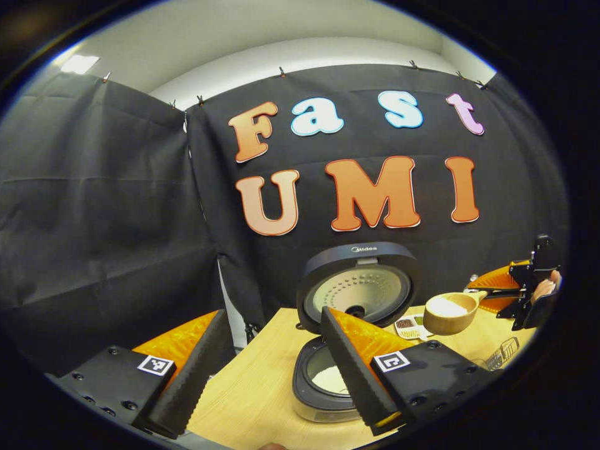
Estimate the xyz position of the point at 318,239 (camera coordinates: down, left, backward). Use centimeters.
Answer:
(6.7, -8.0, -84.7)

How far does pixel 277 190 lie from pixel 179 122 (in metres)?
0.820

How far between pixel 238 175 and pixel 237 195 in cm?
12.1

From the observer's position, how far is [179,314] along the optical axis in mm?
679

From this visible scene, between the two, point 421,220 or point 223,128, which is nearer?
point 421,220

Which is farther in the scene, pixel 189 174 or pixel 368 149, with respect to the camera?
pixel 189 174

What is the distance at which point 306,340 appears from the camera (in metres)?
0.570

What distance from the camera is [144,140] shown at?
63.8 cm

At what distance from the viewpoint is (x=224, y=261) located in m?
1.042

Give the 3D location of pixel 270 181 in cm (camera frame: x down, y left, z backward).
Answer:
(-22.7, 13.2, -88.8)

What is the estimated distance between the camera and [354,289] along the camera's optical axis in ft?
1.095

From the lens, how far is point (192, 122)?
96.4cm

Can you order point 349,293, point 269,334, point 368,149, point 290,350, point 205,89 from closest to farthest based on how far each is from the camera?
point 349,293 → point 290,350 → point 269,334 → point 368,149 → point 205,89

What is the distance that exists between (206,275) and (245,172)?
63.9 centimetres

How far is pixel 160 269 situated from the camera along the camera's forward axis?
642 mm

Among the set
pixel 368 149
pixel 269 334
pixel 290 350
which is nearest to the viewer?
pixel 290 350

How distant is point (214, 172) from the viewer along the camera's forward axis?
98.9 centimetres

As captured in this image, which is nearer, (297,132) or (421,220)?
(421,220)

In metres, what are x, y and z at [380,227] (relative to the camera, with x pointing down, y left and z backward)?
(0.011, -0.324, -0.752)

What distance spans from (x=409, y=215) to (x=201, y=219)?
3.271ft

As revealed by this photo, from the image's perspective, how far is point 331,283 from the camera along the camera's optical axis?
0.322 metres

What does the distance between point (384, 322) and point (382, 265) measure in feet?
0.632

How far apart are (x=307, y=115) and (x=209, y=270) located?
3.320ft
